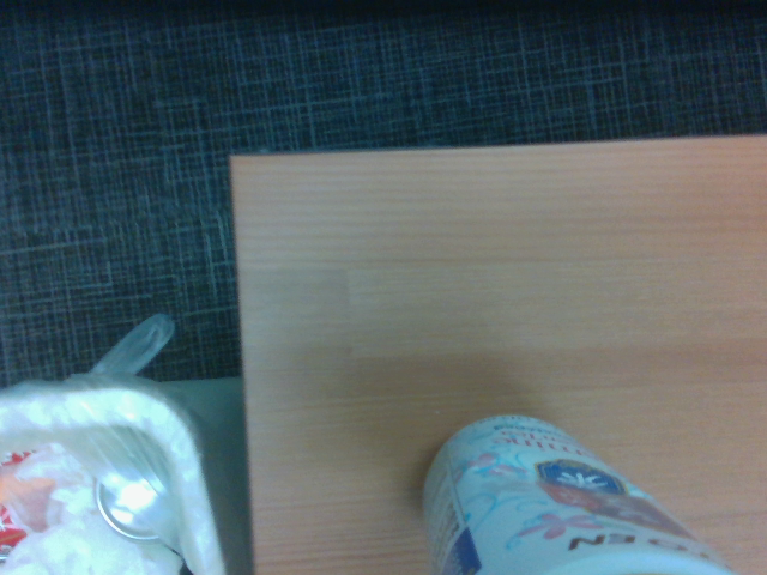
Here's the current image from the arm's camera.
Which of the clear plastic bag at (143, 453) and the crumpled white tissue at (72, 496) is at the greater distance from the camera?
The crumpled white tissue
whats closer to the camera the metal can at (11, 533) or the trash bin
The trash bin
